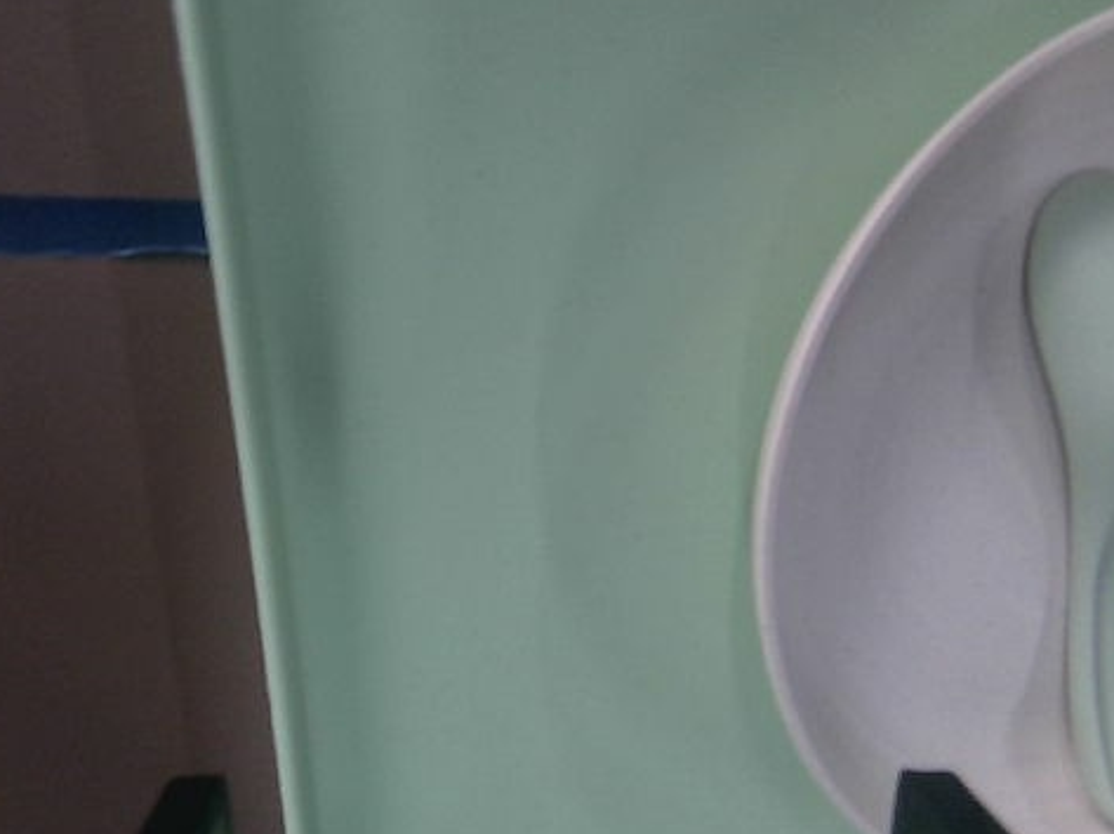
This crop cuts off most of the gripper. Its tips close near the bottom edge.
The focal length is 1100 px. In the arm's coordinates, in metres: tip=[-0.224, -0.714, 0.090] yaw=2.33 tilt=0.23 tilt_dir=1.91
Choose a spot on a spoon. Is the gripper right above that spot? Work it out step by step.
Spoon: pixel (1105, 272)
Going straight down, the gripper lands at: (467, 626)
Gap right in the picture ≈ 0.128 m
Gap up in the picture ≈ 0.068 m
Picture right, in the arm's axes = (cos(yaw), sin(yaw)) = (cos(2.33), sin(2.33)) = (-0.688, 0.725)
Picture up, in the arm's axes = (-sin(yaw), cos(yaw)) = (-0.725, -0.688)
Move = gap right * picture right + gap up * picture up = 0.128 * (-0.688, 0.725) + 0.068 * (-0.725, -0.688) = (-0.137, 0.046) m
New position = tip + move = (-0.224, -0.714) + (-0.137, 0.046) = (-0.361, -0.668) m
Distance to move = sqrt((-0.137)^2 + 0.046^2) = 0.145 m
Lined up (within 0.02 m)? 0.145 >= 0.02, so no
